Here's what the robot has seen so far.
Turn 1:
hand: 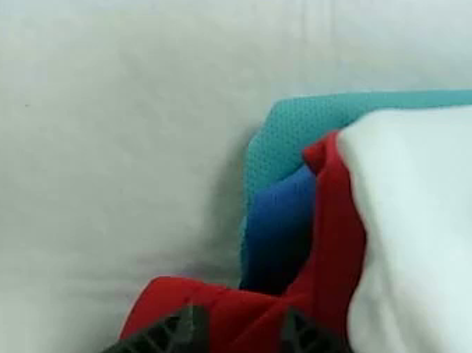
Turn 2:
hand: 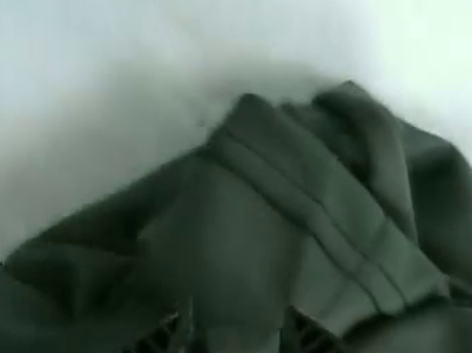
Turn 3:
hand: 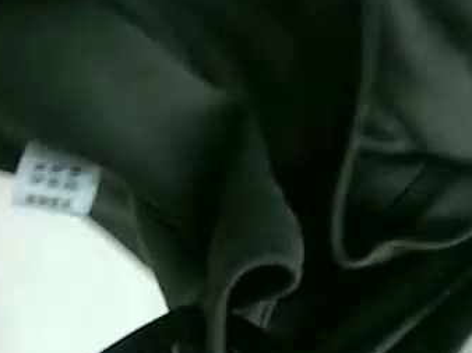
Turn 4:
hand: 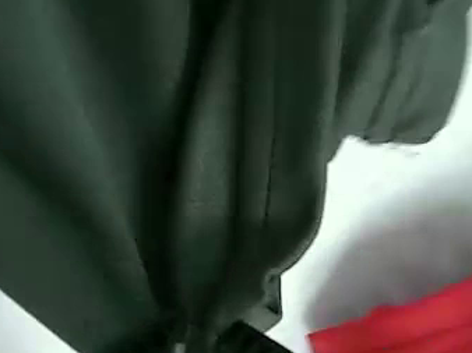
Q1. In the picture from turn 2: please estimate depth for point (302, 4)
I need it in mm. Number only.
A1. 179

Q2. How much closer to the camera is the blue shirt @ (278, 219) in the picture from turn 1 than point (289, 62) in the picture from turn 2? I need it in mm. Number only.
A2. 40

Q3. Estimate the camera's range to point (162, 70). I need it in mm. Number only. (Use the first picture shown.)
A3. 181

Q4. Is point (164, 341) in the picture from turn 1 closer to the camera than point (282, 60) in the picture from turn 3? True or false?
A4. true

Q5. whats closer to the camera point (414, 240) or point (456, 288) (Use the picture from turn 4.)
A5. point (456, 288)

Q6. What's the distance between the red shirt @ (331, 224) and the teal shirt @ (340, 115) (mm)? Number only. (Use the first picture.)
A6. 49

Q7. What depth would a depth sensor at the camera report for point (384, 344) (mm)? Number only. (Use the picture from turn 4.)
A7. 182

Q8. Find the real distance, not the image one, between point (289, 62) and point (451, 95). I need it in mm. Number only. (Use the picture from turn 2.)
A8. 48

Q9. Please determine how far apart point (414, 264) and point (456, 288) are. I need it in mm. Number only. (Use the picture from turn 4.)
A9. 31

